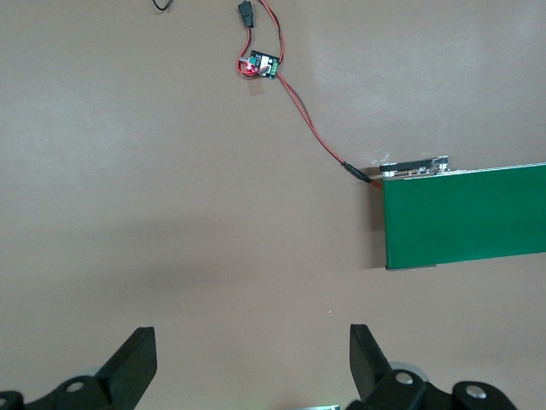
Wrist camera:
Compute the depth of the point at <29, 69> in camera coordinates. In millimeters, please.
555 mm
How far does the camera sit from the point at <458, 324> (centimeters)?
64.6 cm
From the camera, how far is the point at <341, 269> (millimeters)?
624 mm
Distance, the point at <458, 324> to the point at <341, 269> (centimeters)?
26.2 cm
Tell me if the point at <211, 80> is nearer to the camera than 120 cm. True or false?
true
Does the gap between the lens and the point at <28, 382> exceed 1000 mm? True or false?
false
